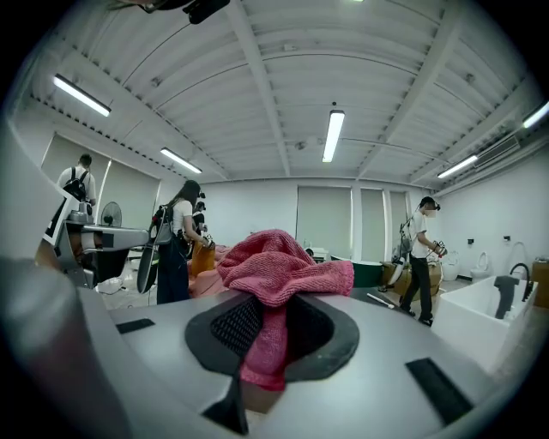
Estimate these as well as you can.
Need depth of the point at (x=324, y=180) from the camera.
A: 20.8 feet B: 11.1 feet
B
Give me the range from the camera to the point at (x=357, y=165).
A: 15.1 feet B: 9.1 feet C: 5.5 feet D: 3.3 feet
B
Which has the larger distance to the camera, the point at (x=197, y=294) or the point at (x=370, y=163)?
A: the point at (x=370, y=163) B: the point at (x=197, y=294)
A
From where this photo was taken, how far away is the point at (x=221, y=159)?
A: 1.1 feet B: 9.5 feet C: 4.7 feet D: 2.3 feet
B
